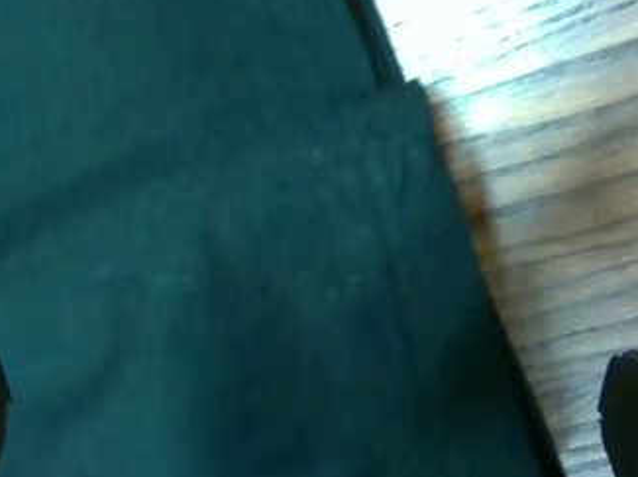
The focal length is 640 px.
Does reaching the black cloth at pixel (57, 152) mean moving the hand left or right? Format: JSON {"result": "left"}
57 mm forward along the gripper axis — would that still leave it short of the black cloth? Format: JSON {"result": true}
